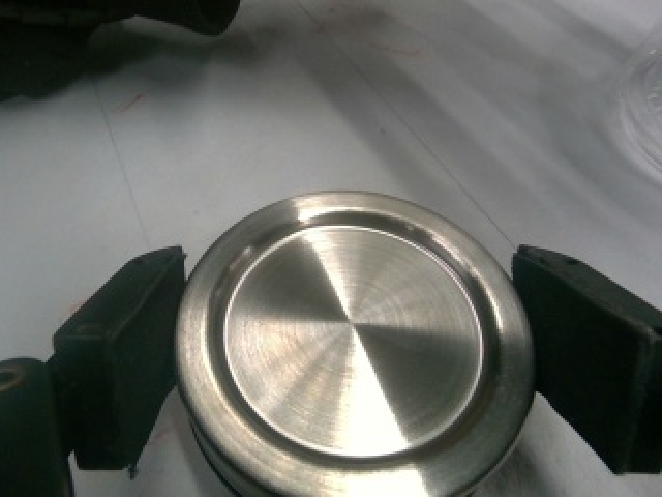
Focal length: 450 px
Let me know the depth of point (x=65, y=81). In mm, please. No need to be exact. Answer in a sentence.
That's 164 millimetres.

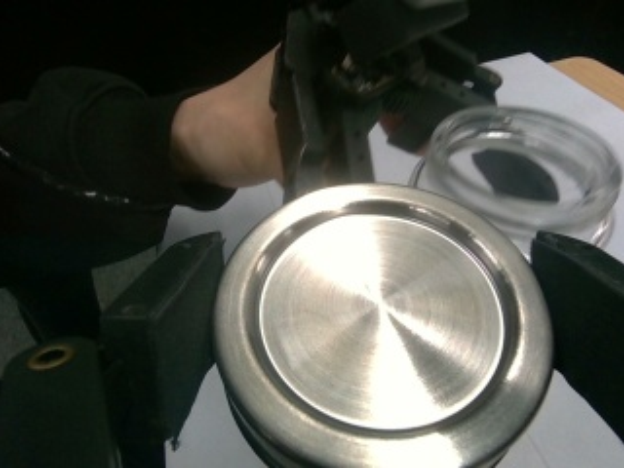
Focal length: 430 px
Let me know the depth of point (x=190, y=252). In mm, please. No need to be exact. Answer in a sentence.
That's 85 millimetres.

